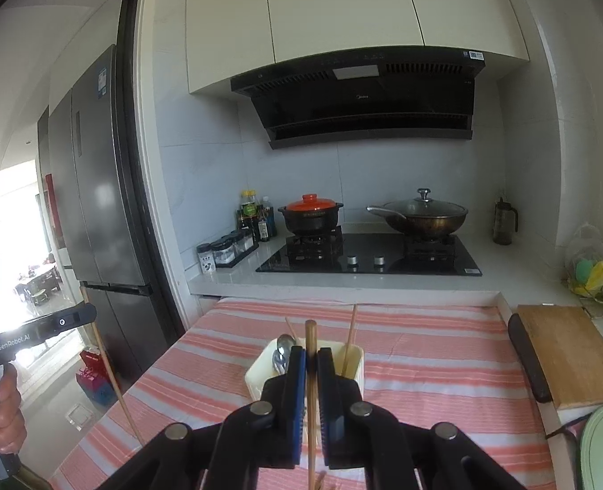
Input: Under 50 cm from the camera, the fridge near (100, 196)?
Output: no
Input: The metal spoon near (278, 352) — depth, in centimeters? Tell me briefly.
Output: The metal spoon near (278, 352) lies at roughly 44.1 cm from the camera.
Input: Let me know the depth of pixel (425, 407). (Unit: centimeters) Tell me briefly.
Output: The estimated depth of pixel (425, 407) from the camera is 37.7 cm.
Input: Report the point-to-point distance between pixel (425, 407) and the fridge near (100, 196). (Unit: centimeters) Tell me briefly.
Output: Going straight from pixel (425, 407) to the fridge near (100, 196) covers 129.5 cm.
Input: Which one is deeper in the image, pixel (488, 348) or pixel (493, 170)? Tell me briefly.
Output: Between pixel (493, 170) and pixel (488, 348), the object deeper in the scene is pixel (493, 170).
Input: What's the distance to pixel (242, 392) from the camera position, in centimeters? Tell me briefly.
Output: Pixel (242, 392) sits 48.1 cm from the camera.
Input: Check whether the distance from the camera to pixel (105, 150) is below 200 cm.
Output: yes
